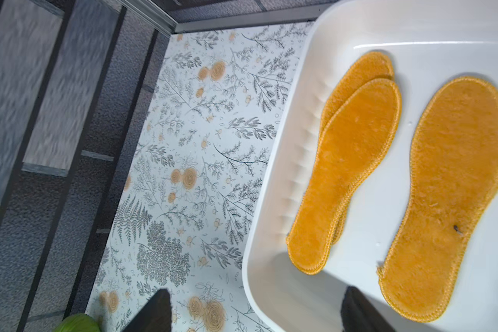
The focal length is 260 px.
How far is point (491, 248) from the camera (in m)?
0.24
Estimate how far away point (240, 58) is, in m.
0.47
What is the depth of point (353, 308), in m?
0.09
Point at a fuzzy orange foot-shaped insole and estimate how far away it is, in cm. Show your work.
Position in the image: (461, 138)
Edges: (414, 320), (478, 79)
Size in the image = √((478 - 414)² + (320 - 79)²) = 249 px
True size ≈ 23.6 cm
Distance from the camera = focal length · true size / size in the image = 260 · 23.6 / 249 = 24.6 cm
